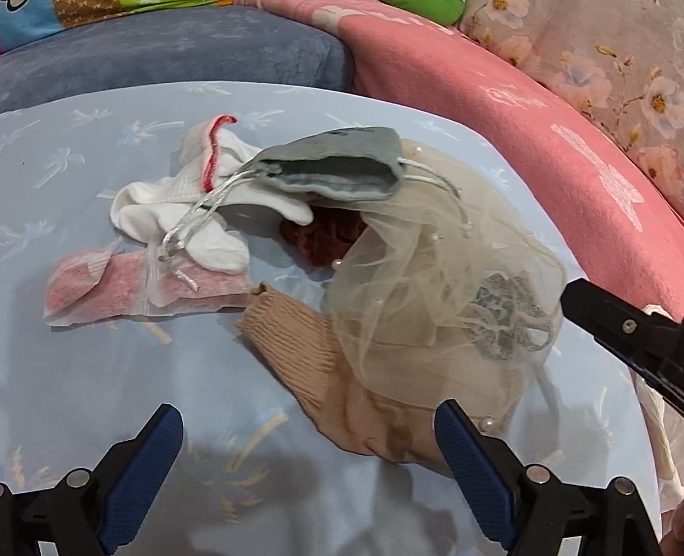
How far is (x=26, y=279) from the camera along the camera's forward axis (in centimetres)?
13.2

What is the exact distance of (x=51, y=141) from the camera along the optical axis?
0.202 meters

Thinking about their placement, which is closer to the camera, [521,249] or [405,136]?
[521,249]

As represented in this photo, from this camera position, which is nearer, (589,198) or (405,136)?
(405,136)

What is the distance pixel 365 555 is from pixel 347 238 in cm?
15.1

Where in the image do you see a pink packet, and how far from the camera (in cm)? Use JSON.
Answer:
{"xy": [116, 291], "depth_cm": 13.6}

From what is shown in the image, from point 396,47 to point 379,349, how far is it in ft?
1.881

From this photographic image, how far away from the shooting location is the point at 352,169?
15.1 cm

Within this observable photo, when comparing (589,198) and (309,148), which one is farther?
(589,198)

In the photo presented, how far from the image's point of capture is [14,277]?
130mm

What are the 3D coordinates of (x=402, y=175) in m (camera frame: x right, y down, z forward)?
(0.028, -0.047, 0.153)

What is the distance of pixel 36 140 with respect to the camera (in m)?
0.200

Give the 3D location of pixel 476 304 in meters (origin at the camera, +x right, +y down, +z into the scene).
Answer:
(0.069, 0.012, 0.166)

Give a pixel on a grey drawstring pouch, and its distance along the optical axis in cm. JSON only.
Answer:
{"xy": [334, 167], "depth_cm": 15.1}

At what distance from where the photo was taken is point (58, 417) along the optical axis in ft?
0.337

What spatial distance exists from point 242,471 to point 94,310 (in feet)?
0.330

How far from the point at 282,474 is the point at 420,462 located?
6.3cm

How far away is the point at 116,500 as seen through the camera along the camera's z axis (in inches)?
2.08

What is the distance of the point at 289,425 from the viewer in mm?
136
